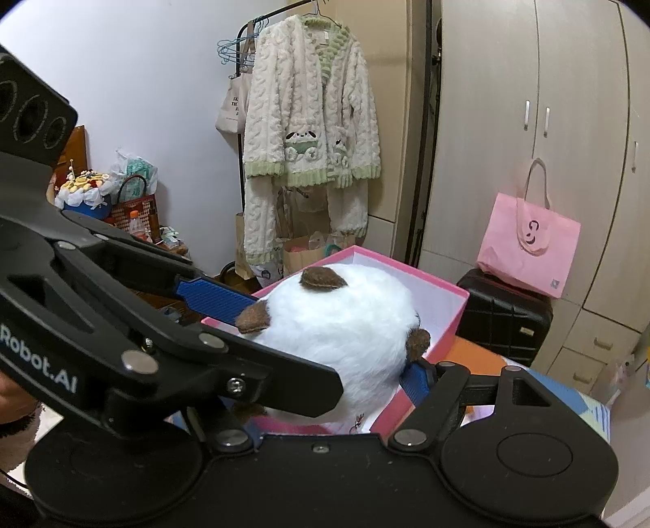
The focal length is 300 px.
What is the distance between the camera and point [384, 290]? Reply in plain English.
I'd say 11 cm.
Depth estimate for point [79, 245], please. Reply in plain English.
The camera is 8 cm from point [79, 245].
Quick one: depth of point [403, 270]? Reply in plain English.
It's roughly 45 cm from the lens.
distance camera point [442, 257]
Reply in plain English.
111 cm or so.
I need to know if point [96, 180] is closer than 44 cm to the camera.
no
Along the viewing direction, how far away is point [295, 316]? Reply in plain English.
Depth: 11 cm.
